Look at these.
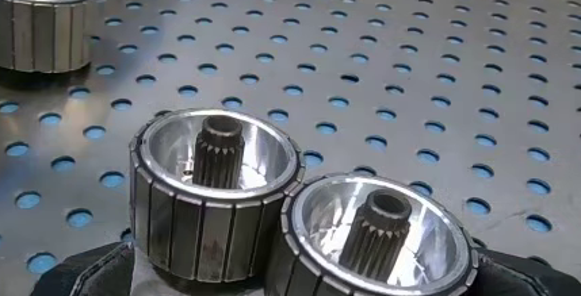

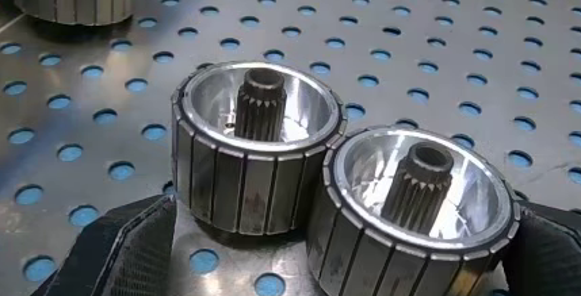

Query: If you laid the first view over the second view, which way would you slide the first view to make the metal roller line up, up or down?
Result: Up
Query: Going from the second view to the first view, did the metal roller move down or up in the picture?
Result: Down
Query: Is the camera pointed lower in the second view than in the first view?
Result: Yes
